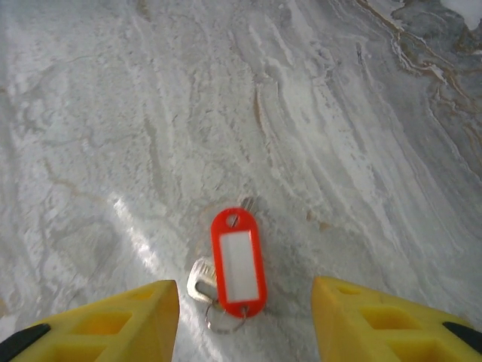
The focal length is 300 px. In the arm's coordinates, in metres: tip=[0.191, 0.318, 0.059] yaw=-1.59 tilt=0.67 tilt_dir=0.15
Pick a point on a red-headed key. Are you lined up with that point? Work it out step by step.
Red-headed key: pixel (235, 237)
Going straight down, the gripper lands at: (256, 279)
Error right in the image ≈ -0.009 m
Error up in the image ≈ 0.019 m
Image right, in the arm's axes = (cos(yaw), sin(yaw)) = (cos(-1.59), sin(-1.59)) = (-0.019, -1.000)
Image up, in the arm's axes = (-sin(yaw), cos(yaw)) = (1.000, -0.019)
Move = error right * image right + error up * image up = -0.009 * (-0.019, -1.000) + 0.019 * (1.000, -0.019) = (0.019, 0.009) m
Target = tip + move = (0.191, 0.318) + (0.019, 0.009) = (0.210, 0.327) m
Length of the move = sqrt(0.019^2 + 0.009^2) = 0.021 m
Lined up (within 0.02 m)? 0.021 >= 0.02, so no
